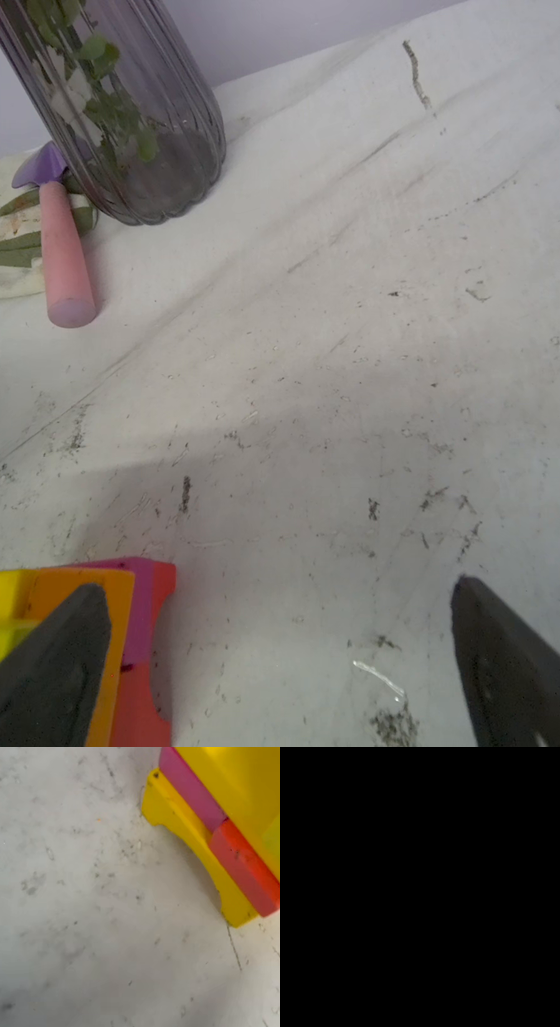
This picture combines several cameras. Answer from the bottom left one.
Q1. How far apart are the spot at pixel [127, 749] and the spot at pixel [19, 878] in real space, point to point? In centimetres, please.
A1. Roughly 6.1 centimetres.

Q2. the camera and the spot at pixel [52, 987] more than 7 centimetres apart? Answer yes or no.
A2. Yes.

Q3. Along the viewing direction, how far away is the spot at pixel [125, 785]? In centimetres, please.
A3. Roughly 15.8 centimetres from the viewpoint.

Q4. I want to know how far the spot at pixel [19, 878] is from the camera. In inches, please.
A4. The depth is 5.8 inches.

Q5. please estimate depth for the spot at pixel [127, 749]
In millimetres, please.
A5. About 162 millimetres from the camera.

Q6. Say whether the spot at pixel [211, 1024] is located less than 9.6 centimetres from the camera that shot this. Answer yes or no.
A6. No.

